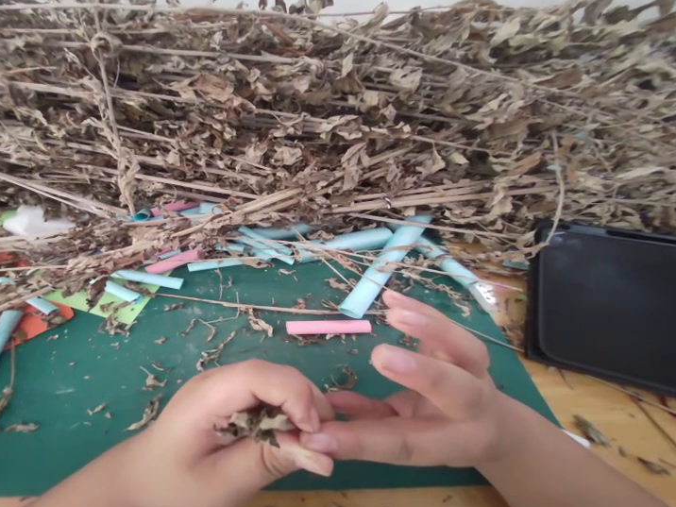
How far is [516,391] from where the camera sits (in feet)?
0.943

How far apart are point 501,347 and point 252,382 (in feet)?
0.871

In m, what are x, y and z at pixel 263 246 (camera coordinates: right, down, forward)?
(-0.079, -0.009, 0.310)

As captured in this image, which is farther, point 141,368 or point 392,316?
point 141,368

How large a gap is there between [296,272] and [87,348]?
0.720ft

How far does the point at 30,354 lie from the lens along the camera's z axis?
203 mm

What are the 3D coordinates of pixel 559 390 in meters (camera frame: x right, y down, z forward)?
(0.165, 0.143, 0.301)

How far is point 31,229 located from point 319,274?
0.329 m

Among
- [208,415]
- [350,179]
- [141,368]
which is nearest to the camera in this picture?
[208,415]

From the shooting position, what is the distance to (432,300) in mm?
332

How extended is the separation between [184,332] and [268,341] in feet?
0.253

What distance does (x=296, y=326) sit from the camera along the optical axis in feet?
0.883

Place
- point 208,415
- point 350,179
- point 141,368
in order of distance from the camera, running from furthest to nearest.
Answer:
point 350,179 → point 141,368 → point 208,415

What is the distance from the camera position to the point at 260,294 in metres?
0.291

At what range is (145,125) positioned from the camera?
0.876 ft

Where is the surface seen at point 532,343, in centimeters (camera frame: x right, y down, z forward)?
(15.4, 9.9, 31.2)

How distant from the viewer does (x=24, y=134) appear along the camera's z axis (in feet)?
0.674

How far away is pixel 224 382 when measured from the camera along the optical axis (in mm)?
109

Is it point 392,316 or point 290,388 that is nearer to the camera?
point 290,388

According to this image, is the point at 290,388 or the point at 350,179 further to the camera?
the point at 350,179

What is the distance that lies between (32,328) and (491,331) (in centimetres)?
42.2

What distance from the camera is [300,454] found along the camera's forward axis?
109 millimetres
